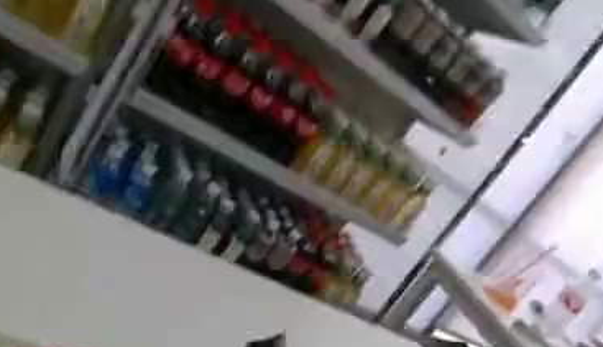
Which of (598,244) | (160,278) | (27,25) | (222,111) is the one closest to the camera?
(160,278)

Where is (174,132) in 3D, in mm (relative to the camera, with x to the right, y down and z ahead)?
(-330, -105, 1455)

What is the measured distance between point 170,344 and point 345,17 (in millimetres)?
1058

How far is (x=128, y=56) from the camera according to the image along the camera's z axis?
1063 millimetres

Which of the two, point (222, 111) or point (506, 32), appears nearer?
point (222, 111)

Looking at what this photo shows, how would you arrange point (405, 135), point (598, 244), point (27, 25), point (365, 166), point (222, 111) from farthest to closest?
1. point (598, 244)
2. point (405, 135)
3. point (365, 166)
4. point (222, 111)
5. point (27, 25)

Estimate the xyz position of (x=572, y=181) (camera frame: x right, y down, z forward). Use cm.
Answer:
(135.8, 4.1, 265.1)

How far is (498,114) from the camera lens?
7.704ft

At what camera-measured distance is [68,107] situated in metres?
1.126

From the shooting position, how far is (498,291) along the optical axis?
4.640ft

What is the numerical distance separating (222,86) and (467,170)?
4.935 feet

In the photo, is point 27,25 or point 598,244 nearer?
point 27,25

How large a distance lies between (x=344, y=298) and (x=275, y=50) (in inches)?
29.83

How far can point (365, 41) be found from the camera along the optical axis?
1.362 m

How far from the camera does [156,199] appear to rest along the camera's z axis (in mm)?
1305

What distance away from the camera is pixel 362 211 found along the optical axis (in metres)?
1.524

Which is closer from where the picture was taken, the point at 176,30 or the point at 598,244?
the point at 176,30

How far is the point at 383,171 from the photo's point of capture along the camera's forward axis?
1498 mm

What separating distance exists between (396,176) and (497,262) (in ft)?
4.931

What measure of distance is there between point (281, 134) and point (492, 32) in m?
0.795

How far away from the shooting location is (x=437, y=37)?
1.417 meters

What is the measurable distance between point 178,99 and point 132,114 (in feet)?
0.772

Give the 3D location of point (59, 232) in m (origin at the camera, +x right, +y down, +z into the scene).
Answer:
(-0.196, 0.049, 0.447)
